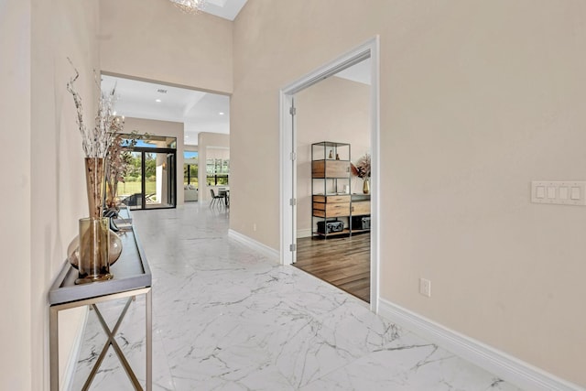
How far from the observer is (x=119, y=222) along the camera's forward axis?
9.57 feet

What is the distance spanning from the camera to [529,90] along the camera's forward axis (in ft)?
5.24

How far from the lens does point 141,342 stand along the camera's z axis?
208 centimetres

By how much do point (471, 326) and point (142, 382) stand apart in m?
2.00

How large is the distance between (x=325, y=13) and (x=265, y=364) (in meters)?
3.22

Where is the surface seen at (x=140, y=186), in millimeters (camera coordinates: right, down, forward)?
(-5471, -329, 10609)

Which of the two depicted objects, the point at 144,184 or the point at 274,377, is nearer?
the point at 274,377

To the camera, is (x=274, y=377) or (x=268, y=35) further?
(x=268, y=35)

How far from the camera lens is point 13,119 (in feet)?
3.05

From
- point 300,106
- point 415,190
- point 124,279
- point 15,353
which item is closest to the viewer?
point 15,353

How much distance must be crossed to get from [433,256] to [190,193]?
48.2 ft

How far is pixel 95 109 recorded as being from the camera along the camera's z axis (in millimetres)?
3871

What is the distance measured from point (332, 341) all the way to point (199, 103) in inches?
309

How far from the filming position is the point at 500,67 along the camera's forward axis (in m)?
1.71

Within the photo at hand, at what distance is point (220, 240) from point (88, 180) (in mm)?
4096

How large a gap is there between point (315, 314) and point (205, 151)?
1188 centimetres

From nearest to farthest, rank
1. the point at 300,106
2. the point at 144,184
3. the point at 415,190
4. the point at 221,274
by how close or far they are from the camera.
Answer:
the point at 415,190 < the point at 221,274 < the point at 300,106 < the point at 144,184

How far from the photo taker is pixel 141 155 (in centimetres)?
1055

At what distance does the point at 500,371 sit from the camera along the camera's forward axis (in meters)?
1.72

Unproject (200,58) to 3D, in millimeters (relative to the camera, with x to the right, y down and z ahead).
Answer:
(-1561, -2306, 4965)

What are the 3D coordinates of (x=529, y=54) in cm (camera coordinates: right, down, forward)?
(128, -76, 160)

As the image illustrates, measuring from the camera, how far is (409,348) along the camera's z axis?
2.01m
